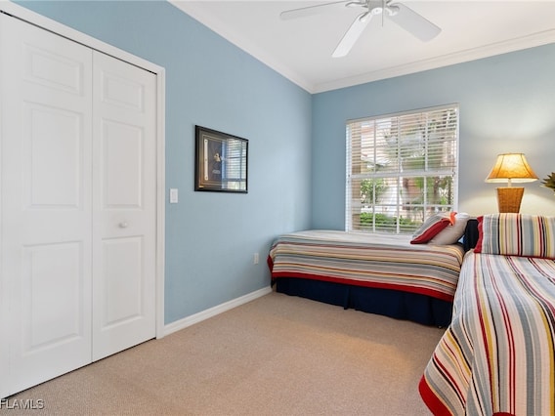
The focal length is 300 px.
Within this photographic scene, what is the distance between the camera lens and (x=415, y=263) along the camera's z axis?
249 cm

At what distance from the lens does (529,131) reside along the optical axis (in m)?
2.83

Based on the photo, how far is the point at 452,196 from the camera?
10.6 ft

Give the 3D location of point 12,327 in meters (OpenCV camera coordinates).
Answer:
(-1.33, 0.60, 1.58)

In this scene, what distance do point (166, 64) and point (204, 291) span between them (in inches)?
71.5

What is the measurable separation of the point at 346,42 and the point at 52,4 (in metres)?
1.82

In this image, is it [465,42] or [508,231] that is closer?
[508,231]

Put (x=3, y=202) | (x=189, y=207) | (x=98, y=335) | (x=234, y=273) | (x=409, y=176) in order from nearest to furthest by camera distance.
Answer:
(x=3, y=202)
(x=98, y=335)
(x=189, y=207)
(x=234, y=273)
(x=409, y=176)

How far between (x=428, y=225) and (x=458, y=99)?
1498mm

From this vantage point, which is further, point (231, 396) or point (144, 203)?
point (144, 203)

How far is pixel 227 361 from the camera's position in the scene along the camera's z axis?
189 cm

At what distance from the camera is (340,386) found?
1623 mm

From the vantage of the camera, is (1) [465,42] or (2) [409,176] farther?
(2) [409,176]

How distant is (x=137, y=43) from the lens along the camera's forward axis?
2106 mm

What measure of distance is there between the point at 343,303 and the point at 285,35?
2585 mm

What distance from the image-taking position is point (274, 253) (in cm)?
328

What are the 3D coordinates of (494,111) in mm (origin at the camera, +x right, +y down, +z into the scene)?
(2199, -972, 2985)

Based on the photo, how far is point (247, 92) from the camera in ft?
9.97

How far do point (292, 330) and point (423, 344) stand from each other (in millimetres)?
945

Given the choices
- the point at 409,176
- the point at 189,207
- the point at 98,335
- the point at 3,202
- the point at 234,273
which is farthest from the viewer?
the point at 409,176

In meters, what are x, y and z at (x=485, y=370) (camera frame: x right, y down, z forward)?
(0.67, 0.53, 0.96)

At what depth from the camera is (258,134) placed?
3182 mm

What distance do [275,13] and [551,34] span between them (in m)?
2.53
